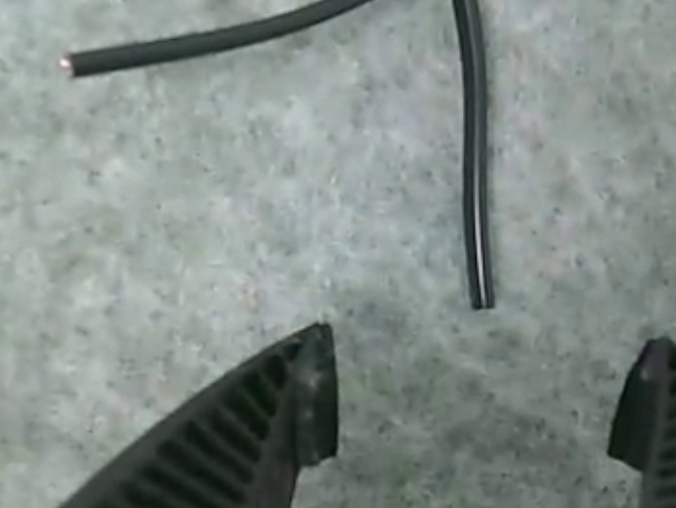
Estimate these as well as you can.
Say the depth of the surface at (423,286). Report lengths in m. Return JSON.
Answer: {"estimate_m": 0.143}
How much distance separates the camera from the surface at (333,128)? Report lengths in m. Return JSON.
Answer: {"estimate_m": 0.141}
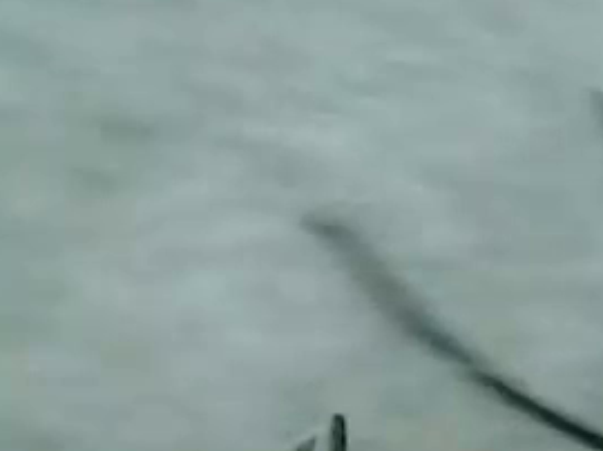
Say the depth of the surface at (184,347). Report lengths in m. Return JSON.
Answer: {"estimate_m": 0.199}
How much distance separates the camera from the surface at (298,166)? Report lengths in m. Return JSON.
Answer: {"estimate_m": 0.232}
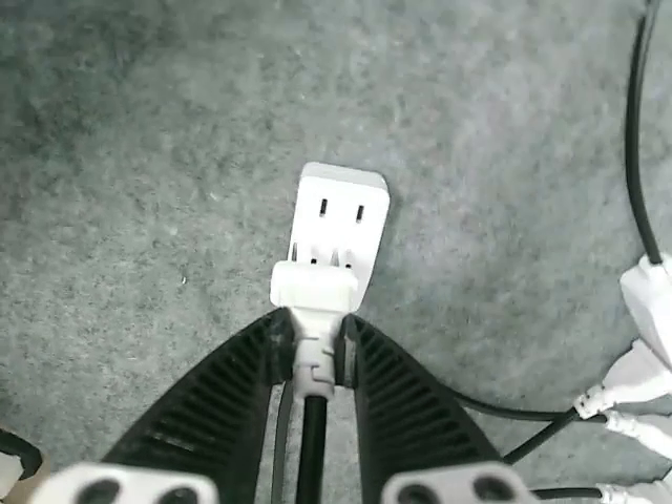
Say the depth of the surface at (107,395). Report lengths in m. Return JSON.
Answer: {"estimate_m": 0.204}
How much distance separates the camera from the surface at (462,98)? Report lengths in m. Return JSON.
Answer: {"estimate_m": 0.161}
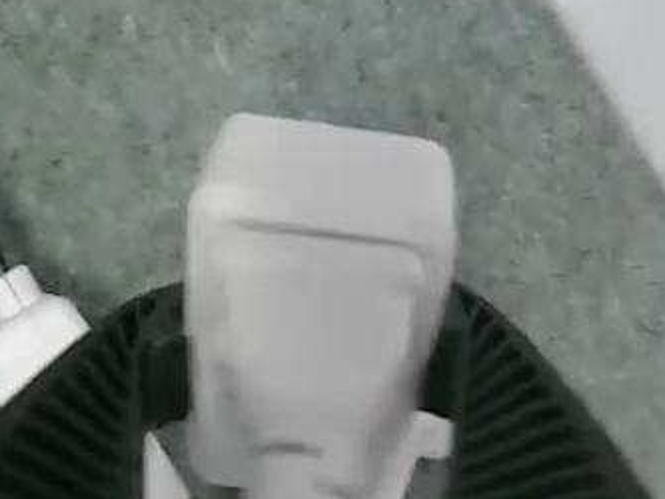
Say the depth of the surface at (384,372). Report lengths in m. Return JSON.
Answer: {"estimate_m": 0.114}
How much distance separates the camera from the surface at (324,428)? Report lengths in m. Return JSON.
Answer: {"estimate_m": 0.113}
